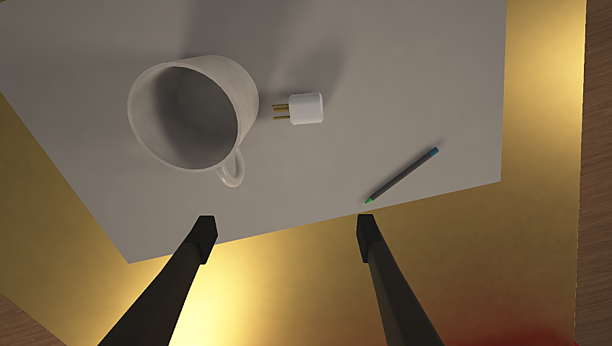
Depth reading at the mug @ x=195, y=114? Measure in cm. 31.3 cm, roughly.
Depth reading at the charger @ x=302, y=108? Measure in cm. 28.5 cm, roughly.
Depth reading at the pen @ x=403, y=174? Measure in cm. 34.2 cm, roughly.
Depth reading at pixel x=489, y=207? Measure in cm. 37.2 cm, roughly.
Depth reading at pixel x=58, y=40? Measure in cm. 28.4 cm, roughly.
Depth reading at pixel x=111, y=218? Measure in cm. 38.1 cm, roughly.
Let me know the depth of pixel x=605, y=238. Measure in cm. 115.0 cm, roughly.
